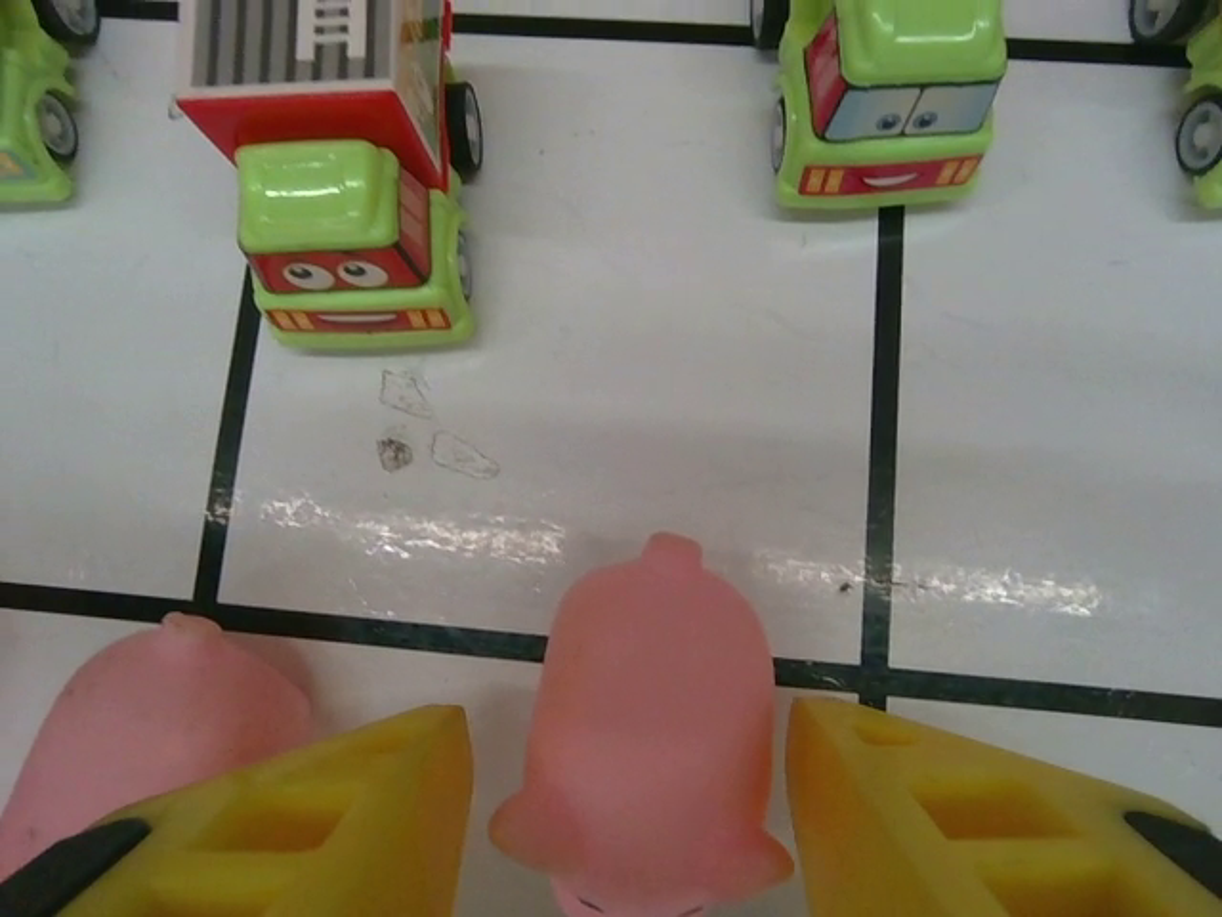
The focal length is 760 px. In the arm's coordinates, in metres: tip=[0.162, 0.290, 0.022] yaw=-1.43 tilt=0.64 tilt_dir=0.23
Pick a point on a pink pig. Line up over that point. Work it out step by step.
Pink pig: at (650, 736)
Spot straight below the gripper: (627, 745)
Error right in the image ≈ 0.004 m
Error up in the image ≈ 0.004 m
Image right, in the arm's axes = (cos(yaw), sin(yaw)) = (cos(-1.43), sin(-1.43)) = (0.140, -0.990)
Image up, in the arm's axes = (-sin(yaw), cos(yaw)) = (0.990, 0.140)
Move = error right × image right + error up × image up = 0.004 × (0.140, -0.990) + 0.004 × (0.990, 0.140) = (0.005, -0.003) m
Target = tip + move = (0.162, 0.290) + (0.005, -0.003) = (0.167, 0.287) m
Length of the move = √(0.005² + (-0.003)²) = 0.006 m
Lined up before the move (within 0.02 m)? 0.006 < 0.02, so yes
